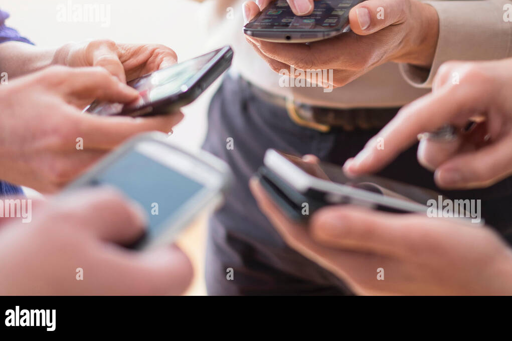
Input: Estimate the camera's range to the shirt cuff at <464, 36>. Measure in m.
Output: around 0.636 m
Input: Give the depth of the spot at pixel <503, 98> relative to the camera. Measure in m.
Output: around 0.450 m
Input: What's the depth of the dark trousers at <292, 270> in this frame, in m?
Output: around 0.721 m
